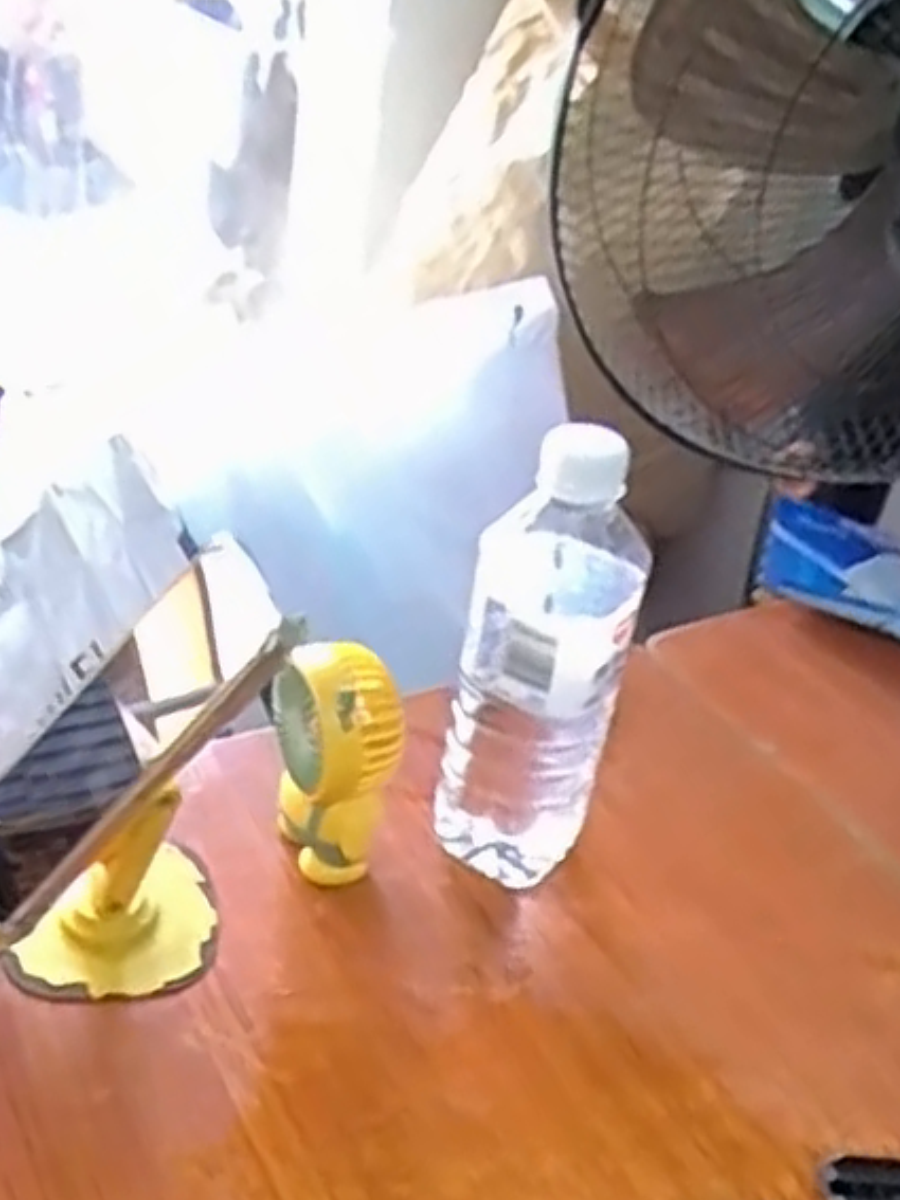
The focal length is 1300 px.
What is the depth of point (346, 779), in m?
0.55
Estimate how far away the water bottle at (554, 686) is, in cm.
55.8
